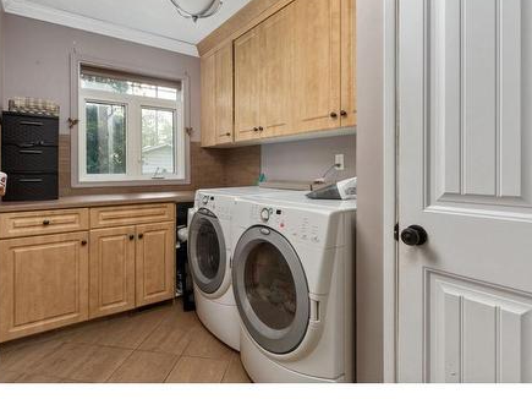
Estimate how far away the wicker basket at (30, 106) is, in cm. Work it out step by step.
Endpoints: (7, 103), (59, 108)
True span ≈ 35.3 cm
Apparent span = √((59 − 7)² + (108 − 103)²) = 52 px
Focal length ≈ 300 px
Distance = focal length × true span ÷ apparent span = 300 × 35.3 ÷ 52 = 203.7 cm
